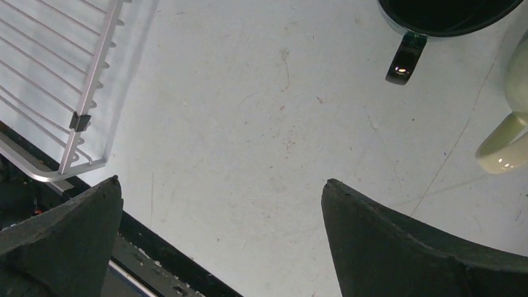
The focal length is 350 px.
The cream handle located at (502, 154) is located 7.4 inches from the end effector's fingertips.
